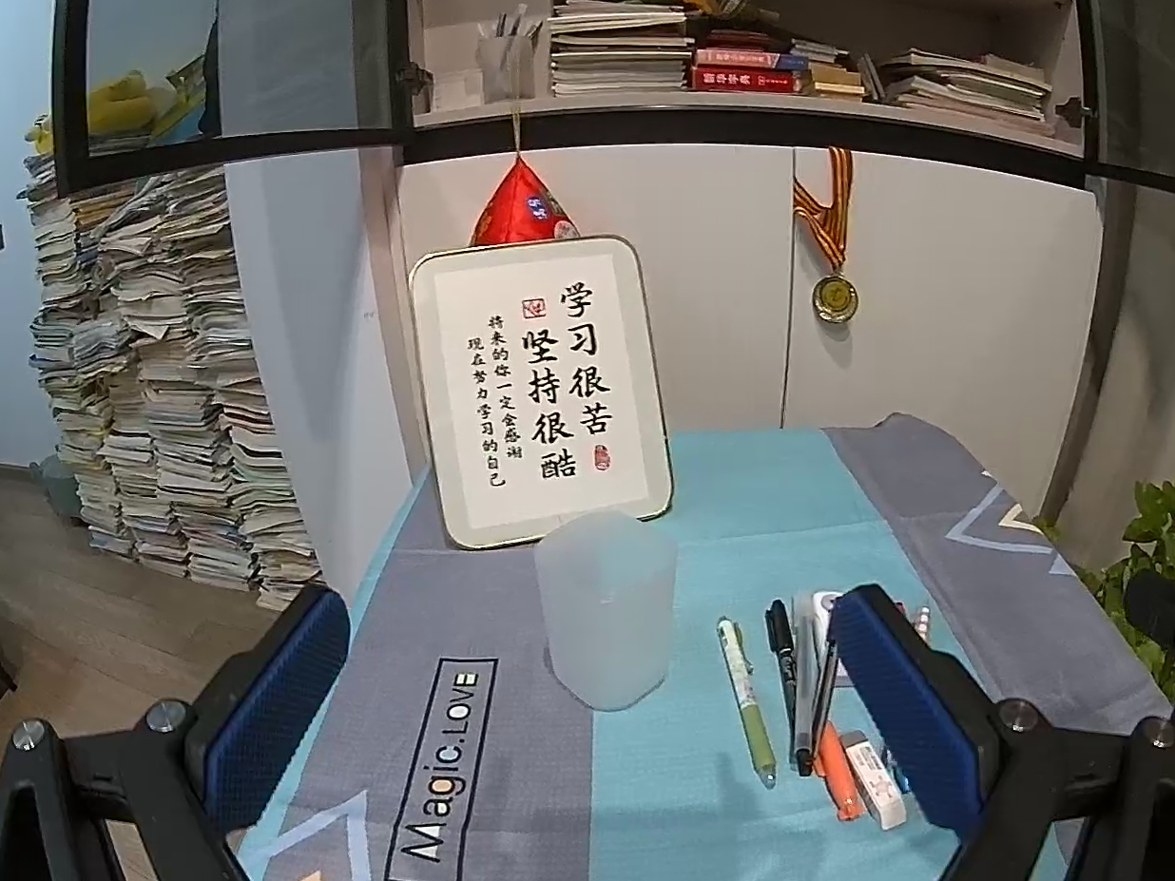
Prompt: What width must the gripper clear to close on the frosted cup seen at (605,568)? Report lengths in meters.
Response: 0.069m

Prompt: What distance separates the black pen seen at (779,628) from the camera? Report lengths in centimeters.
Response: 35.2cm

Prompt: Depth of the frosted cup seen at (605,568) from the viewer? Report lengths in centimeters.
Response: 32.5cm

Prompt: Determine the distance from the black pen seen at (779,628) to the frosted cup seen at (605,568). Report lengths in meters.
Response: 0.128m

